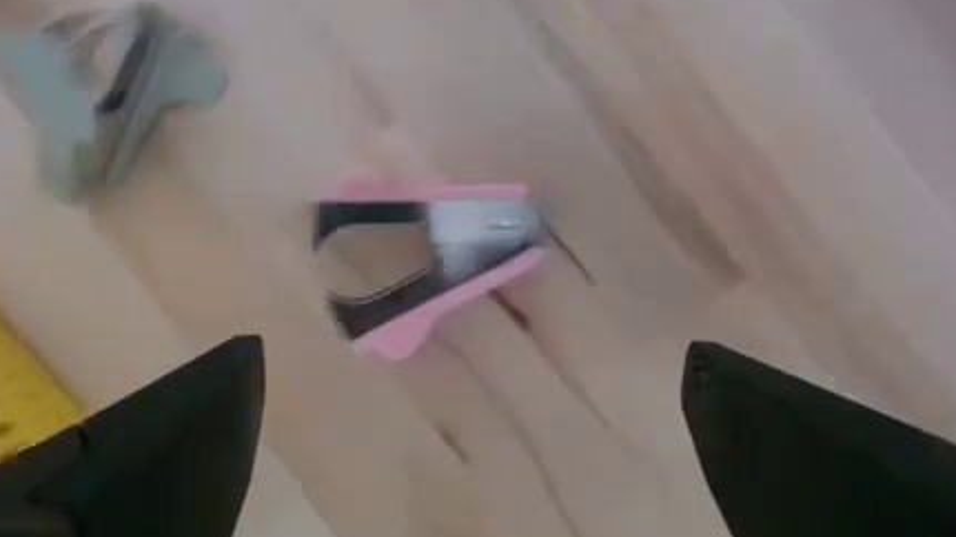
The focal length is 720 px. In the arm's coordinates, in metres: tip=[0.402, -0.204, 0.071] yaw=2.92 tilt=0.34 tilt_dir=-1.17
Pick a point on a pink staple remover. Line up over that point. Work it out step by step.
Pink staple remover: at (484, 223)
Where the gripper would land: (510, 295)
Error right in the picture ≈ -0.005 m
Error up in the picture ≈ 0.019 m
Picture right, in the arm's axes = (cos(yaw), sin(yaw)) = (cos(2.92), sin(2.92)) = (-0.976, 0.220)
Picture up, in the arm's axes = (-sin(yaw), cos(yaw)) = (-0.220, -0.976)
Move = error right × picture right + error up × picture up = -0.005 × (-0.976, 0.220) + 0.019 × (-0.220, -0.976) = (0.001, -0.020) m
Target = tip + move = (0.402, -0.204) + (0.001, -0.020) = (0.403, -0.224) m
Length of the move = √(0.001² + (-0.020)²) = 0.02002 m
Already lined up (within 0.02 m)? 0.02002 ≥ 0.02, so no
